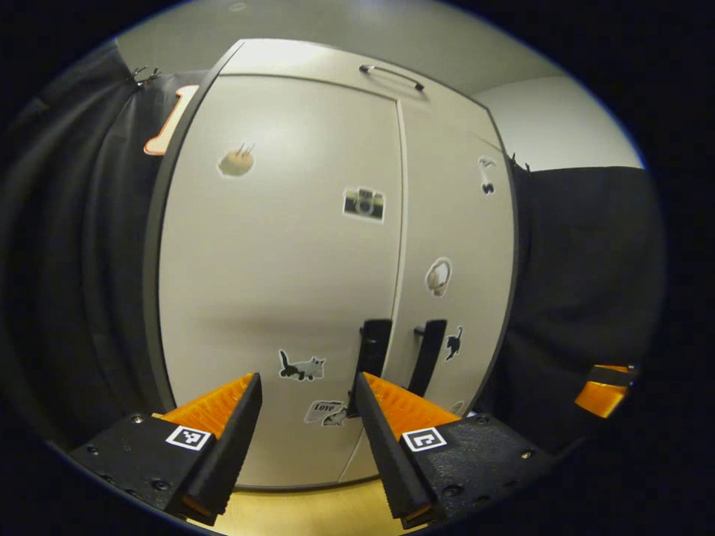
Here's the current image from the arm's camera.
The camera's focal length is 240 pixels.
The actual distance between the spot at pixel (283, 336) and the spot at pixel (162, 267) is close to 14 cm.
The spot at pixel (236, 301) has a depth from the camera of 19 cm.
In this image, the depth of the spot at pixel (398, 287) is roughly 25 cm.
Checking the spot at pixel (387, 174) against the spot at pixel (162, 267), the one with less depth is the spot at pixel (162, 267).
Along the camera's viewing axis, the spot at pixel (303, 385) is 22 cm out.
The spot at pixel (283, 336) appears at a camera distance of 21 cm.
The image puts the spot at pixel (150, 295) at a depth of 16 cm.
